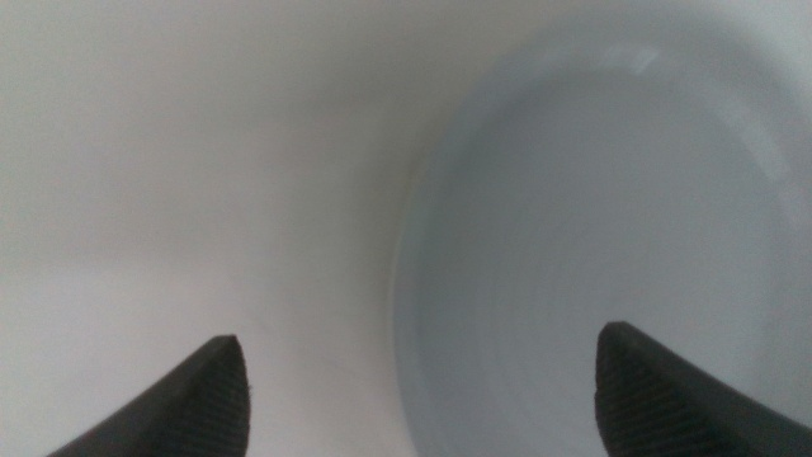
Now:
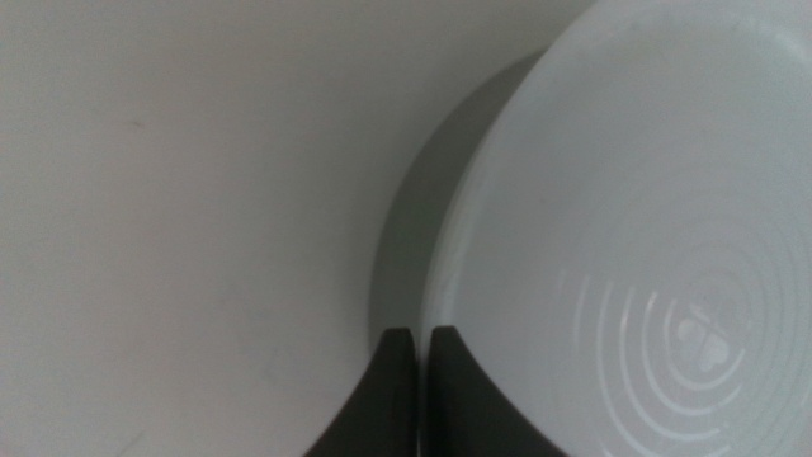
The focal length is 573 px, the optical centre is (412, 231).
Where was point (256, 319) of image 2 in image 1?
[279, 252]
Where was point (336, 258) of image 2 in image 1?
[376, 204]
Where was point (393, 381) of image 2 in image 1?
on the gripper
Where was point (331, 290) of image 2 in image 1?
[365, 237]
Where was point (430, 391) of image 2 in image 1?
on the gripper
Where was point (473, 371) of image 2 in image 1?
on the gripper
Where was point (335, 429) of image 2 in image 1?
on the gripper
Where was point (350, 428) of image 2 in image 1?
on the gripper
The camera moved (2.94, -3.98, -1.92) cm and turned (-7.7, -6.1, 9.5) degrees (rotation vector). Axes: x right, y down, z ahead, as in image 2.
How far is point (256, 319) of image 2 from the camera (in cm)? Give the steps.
In image 1: (279, 252)
Lens distortion: small
Corrected for the turn = (279, 252) rotated by (7.7, 6.1, -9.5) degrees = (340, 192)
Parallax in y = 192 − 319 = -127 px
Pixels from centre = 192 − 231 = -39 px
Depth = (focal length × move down − pixels from centre × move ahead) ÷ parallax = (573 × (-3.98) − (-39) × (-1.92)) ÷ (-127) = (-2280.54 − 74.88) ÷ (-127) = -2355.42 ÷ (-127) = 18.5 cm
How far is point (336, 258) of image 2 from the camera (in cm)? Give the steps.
In image 1: (376, 204)
Lens distortion: small
Corrected for the turn = (376, 204) rotated by (7.7, 6.1, -9.5) degrees = (426, 128)
Parallax in y = 128 − 258 = -130 px
Pixels from centre = 128 − 231 = -103 px
Depth = (focal length × move down − pixels from centre × move ahead) ÷ parallax = (573 × (-3.98) − (-103) × (-1.92)) ÷ (-130) = (-2280.54 − 197.76) ÷ (-130) = -2478.3 ÷ (-130) = 19.1 cm
